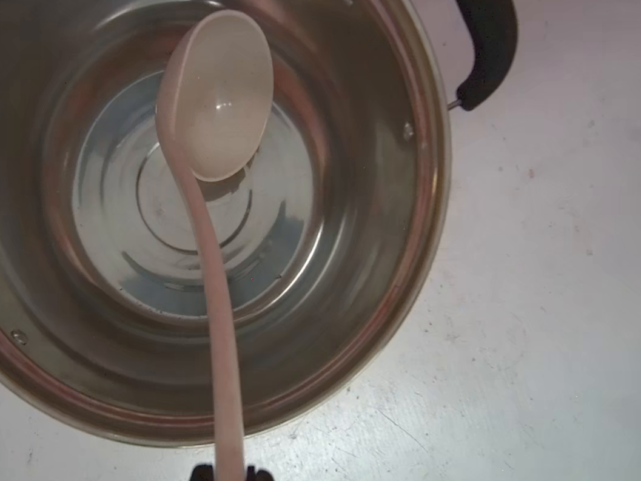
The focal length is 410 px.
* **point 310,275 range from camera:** 31 cm
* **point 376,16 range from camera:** 23 cm
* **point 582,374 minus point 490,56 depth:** 15 cm
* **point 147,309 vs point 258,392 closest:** Point 258,392
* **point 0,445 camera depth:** 25 cm
